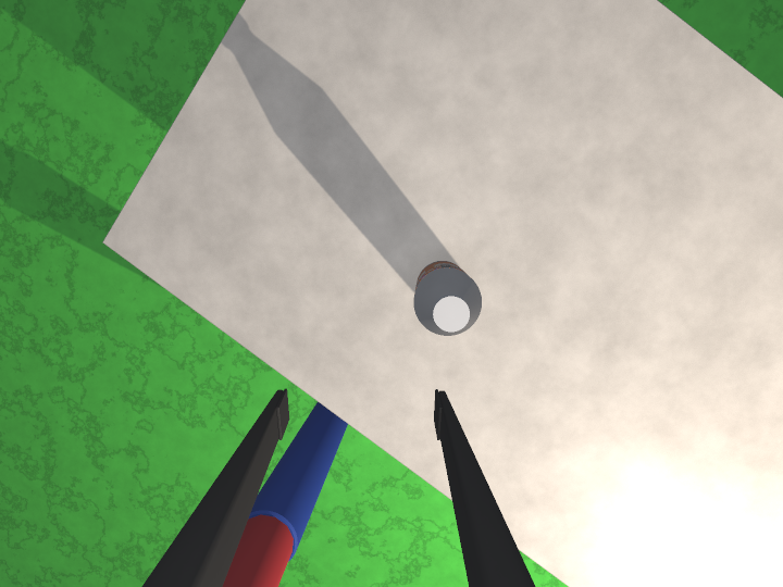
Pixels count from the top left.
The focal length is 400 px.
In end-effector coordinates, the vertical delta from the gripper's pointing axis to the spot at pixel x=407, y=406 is 212 millimeters down.
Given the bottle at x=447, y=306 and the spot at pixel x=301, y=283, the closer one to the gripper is the bottle at x=447, y=306.
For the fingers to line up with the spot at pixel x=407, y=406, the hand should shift 38 millimeters to the right.
